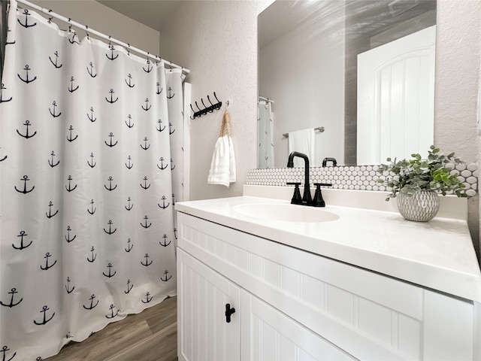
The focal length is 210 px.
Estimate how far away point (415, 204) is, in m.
0.547
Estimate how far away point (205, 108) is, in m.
1.561
